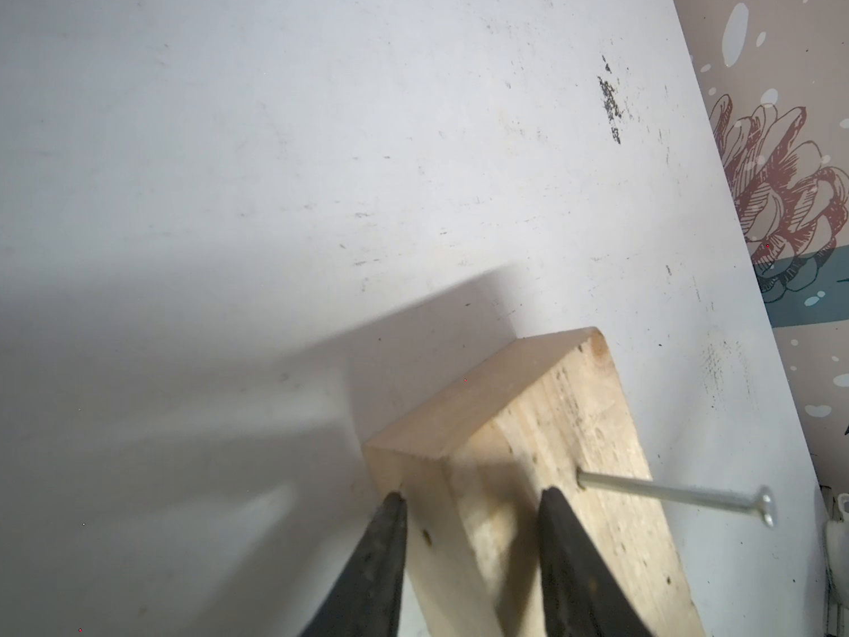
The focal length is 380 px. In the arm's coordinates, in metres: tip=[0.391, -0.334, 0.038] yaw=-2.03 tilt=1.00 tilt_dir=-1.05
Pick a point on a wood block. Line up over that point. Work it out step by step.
Wood block: pixel (545, 429)
Where the gripper would land: (469, 506)
Offset right in the picture ≈ 0.017 m
Offset up in the picture ≈ 0.017 m
Picture right, in the arm's axes = (cos(yaw), sin(yaw)) = (cos(-2.03), sin(-2.03)) = (-0.443, -0.896)
Picture up, in the arm's axes = (-sin(yaw), cos(yaw)) = (0.896, -0.443)
Move = offset right × picture right + offset up × picture up = 0.017 × (-0.443, -0.896) + 0.017 × (0.896, -0.443) = (0.008, -0.023) m
New position = tip + move = (0.391, -0.334) + (0.008, -0.023) = (0.399, -0.357) m
Length of the move = √(0.008² + (-0.023)²) = 0.024 m
Already lined up (within 0.02 m)? 0.024 ≥ 0.02, so no
